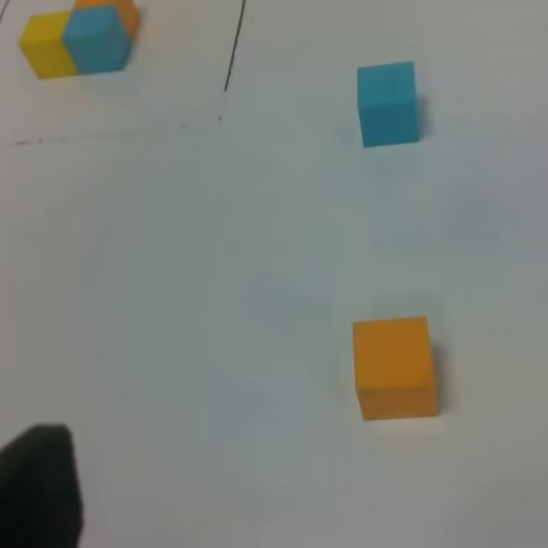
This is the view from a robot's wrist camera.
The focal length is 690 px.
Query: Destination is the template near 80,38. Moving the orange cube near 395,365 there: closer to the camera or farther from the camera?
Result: farther
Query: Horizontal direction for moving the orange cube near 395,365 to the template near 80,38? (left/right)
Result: left
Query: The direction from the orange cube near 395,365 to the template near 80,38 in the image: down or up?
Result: up
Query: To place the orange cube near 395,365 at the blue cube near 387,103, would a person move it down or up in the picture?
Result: up
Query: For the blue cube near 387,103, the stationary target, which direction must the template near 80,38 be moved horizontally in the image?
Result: right
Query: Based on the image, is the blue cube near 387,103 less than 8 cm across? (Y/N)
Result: Y
